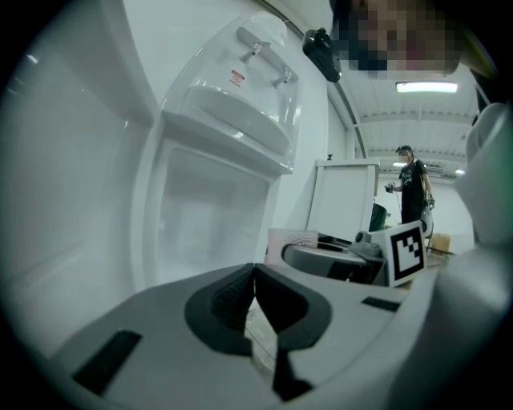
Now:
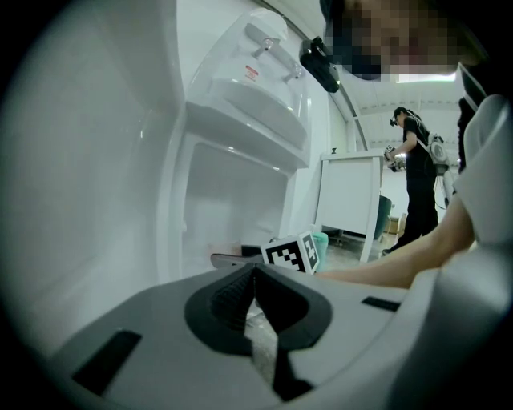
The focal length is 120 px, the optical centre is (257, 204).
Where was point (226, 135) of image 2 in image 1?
[204, 141]
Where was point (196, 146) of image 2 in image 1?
[174, 151]
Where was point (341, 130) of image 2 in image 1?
[340, 136]
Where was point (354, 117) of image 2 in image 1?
[354, 124]
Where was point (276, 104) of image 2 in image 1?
[252, 110]
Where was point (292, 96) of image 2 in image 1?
[281, 101]
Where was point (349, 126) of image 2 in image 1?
[349, 133]
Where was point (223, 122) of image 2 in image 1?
[198, 128]
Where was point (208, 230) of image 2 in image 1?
[191, 231]
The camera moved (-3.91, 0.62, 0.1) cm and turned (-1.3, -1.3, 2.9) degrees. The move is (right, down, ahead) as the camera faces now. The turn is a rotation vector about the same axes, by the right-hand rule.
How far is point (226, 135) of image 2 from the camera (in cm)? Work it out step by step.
Match in image 1: (204, 141)
Lens distortion: too large to triangulate
Estimated depth ~ 17.6 cm
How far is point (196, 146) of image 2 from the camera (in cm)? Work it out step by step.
Match in image 1: (174, 151)
Lens distortion: too large to triangulate
Estimated depth ~ 16.4 cm
